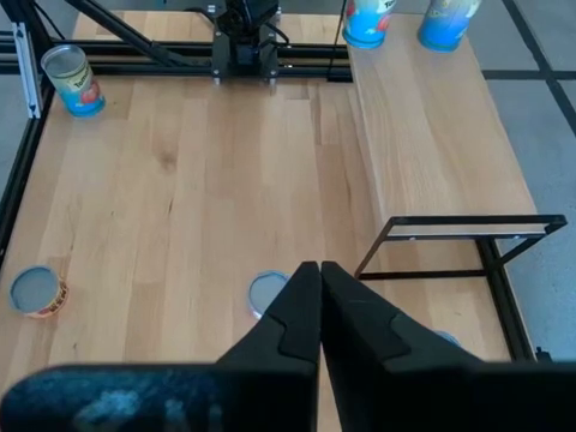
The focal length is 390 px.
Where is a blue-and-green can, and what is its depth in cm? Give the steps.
Pixel: (65, 60)
Edges: (57, 90), (90, 70)
Size in pixels = √((90 - 57)² + (90 - 70)²) = 39 px
Real size ≈ 6.3 cm
Distance = focal length · real size / size in pixels = 390 · 6.3 / 39 = 63.0 cm
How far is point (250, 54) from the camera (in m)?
0.72
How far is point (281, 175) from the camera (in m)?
0.65
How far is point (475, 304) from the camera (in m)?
0.57
